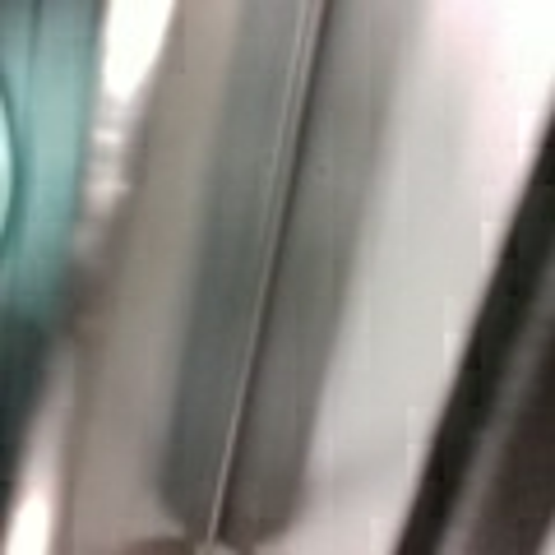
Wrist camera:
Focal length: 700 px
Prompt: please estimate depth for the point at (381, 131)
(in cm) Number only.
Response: 24.8

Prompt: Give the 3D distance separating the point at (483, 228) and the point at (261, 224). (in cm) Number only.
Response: 7.6

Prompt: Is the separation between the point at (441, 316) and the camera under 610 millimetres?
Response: yes

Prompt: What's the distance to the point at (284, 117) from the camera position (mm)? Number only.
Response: 231

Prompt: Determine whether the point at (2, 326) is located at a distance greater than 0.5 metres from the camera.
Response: no

